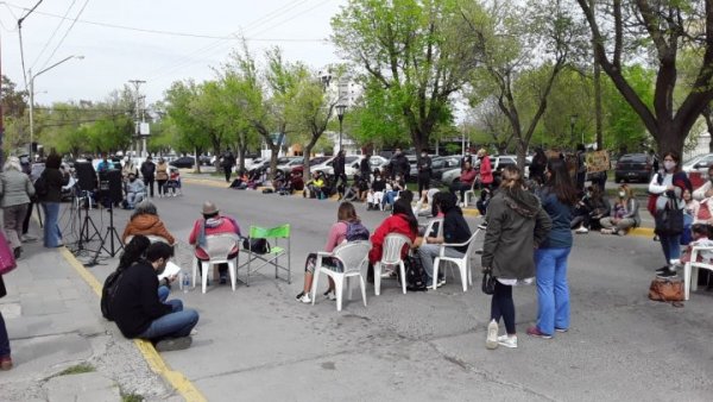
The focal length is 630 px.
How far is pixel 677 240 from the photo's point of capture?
848cm

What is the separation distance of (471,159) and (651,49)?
23.1 feet

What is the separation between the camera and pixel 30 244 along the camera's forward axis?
1243cm

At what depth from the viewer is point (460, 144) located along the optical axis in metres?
73.7

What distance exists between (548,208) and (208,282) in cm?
503

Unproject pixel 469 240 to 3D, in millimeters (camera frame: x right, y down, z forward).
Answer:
(1514, 531, 8359)

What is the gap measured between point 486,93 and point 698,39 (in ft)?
42.7

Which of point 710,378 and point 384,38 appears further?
point 384,38

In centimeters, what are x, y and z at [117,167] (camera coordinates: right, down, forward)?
(-820, -116, 2145)

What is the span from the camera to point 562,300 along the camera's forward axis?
630 cm

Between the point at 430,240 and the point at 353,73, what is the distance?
875 inches

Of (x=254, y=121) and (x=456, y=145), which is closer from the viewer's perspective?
(x=254, y=121)

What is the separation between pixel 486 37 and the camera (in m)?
24.0

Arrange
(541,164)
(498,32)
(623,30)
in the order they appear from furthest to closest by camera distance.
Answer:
1. (498,32)
2. (623,30)
3. (541,164)

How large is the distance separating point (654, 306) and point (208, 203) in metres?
5.68

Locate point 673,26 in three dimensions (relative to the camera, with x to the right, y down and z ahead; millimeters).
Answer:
(8253, -4537, 16328)

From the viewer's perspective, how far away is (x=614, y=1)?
1792 cm

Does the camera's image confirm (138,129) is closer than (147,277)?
No

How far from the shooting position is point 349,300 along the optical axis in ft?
25.7

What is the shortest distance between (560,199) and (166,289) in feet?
13.6

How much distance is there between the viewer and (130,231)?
334 inches

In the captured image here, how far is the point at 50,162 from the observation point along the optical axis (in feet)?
39.3

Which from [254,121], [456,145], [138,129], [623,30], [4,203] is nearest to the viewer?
[4,203]
